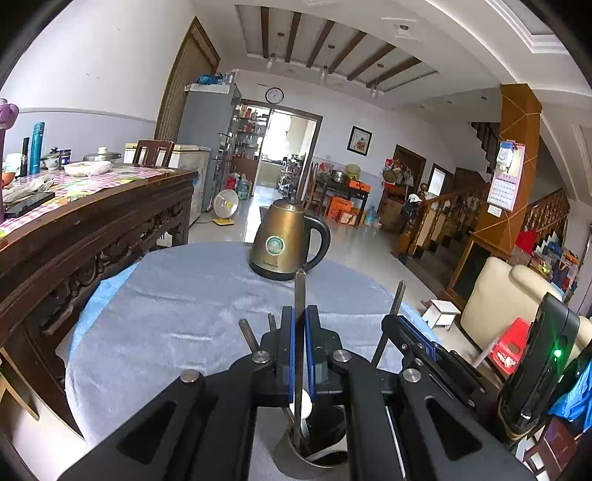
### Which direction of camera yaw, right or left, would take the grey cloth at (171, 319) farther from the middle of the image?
right

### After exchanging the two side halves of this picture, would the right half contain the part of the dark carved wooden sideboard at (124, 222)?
yes

